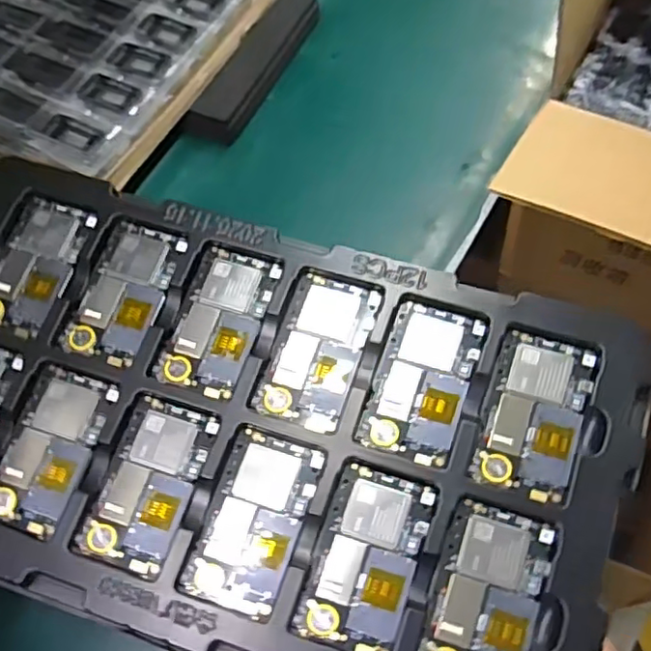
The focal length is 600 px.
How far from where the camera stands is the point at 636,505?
109.6 cm

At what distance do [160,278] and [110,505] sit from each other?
0.193 m

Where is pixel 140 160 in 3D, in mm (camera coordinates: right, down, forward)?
(-210, -175, 717)

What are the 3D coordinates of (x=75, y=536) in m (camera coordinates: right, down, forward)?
(-0.181, 0.152, 0.400)

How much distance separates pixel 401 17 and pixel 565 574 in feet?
2.415

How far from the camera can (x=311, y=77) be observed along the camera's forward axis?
0.831 m

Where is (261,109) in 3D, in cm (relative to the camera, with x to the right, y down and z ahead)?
(-8.2, -24.5, 79.4)

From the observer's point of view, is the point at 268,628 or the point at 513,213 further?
the point at 513,213

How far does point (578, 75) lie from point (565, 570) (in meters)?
0.604

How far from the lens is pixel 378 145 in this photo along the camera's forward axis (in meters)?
0.787

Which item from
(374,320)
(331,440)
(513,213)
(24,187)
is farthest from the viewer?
(513,213)

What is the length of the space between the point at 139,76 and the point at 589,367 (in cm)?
58.5

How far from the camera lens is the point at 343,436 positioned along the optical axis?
44.2 centimetres

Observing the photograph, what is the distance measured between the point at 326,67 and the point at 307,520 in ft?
2.029

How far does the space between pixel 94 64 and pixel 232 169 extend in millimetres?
198

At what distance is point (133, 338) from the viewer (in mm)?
481

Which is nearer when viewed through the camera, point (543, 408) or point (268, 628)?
point (268, 628)

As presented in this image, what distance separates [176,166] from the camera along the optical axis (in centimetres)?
73.8

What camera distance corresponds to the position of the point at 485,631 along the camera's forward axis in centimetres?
37.5

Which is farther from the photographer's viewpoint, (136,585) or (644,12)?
(644,12)

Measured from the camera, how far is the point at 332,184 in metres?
0.764

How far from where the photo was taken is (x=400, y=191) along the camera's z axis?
0.757 metres

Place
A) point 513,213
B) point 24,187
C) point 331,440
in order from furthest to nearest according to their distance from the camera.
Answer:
1. point 513,213
2. point 24,187
3. point 331,440
